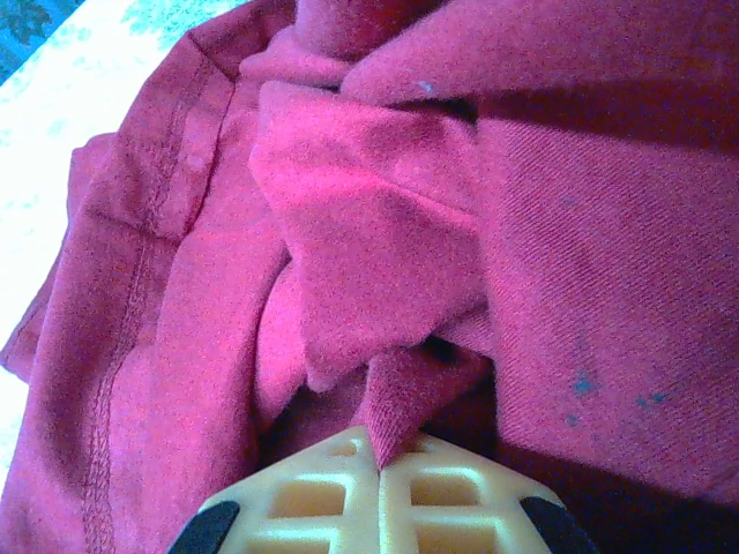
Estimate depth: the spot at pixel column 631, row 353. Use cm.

Around 7.4 cm.

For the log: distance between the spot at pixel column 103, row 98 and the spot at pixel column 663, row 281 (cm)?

Around 41.1 cm.

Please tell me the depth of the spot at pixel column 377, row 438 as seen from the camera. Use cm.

Around 7.7 cm.

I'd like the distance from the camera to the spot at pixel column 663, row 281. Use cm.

Around 7.2 cm.

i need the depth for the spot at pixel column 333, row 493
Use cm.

Around 7.2 cm.

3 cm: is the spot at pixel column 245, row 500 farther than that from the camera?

Yes.

